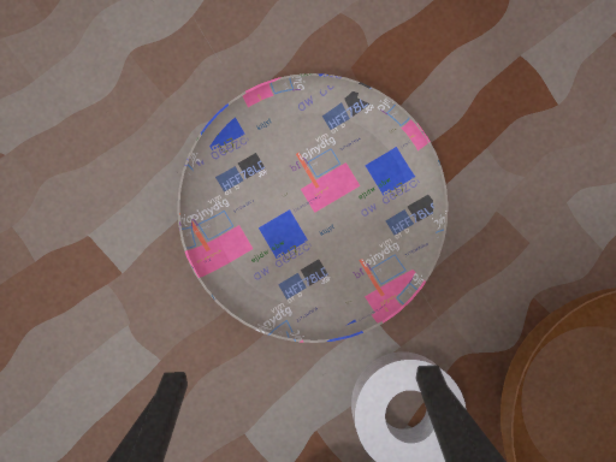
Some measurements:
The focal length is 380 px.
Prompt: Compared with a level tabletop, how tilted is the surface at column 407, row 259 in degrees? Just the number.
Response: 28

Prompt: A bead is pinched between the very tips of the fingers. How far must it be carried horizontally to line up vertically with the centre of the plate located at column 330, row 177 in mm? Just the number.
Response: 74

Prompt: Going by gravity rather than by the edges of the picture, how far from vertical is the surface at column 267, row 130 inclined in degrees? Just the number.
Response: 88

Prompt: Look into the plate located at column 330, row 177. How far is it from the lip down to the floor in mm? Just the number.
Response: 19

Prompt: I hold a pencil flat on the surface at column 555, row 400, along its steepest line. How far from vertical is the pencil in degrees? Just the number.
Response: 90

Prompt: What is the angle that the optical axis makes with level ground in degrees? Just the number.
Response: 87

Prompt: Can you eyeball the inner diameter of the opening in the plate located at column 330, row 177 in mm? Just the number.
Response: 166

